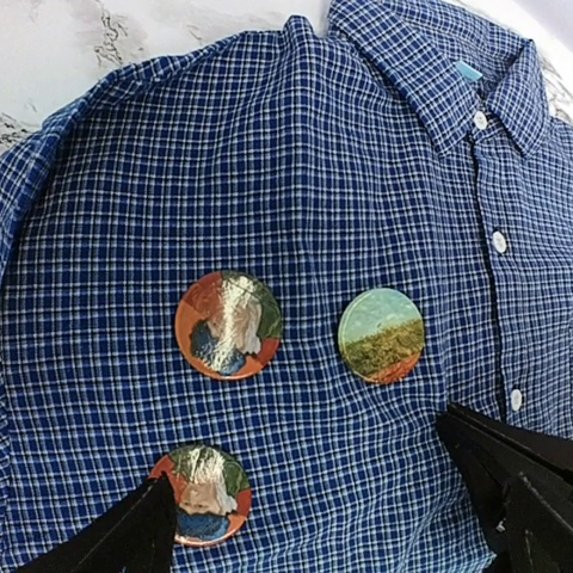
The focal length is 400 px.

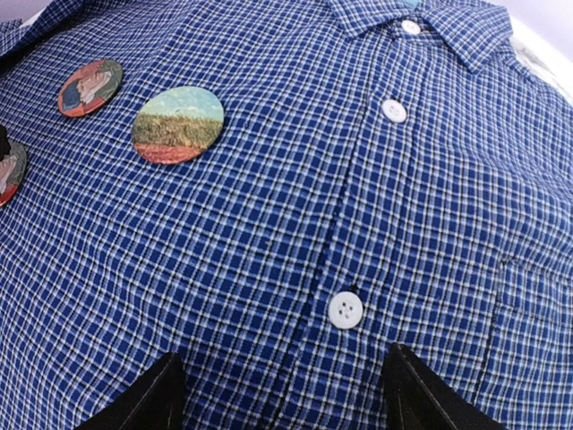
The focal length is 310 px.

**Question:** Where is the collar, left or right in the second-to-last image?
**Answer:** right

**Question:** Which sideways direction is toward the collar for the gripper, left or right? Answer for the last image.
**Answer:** right

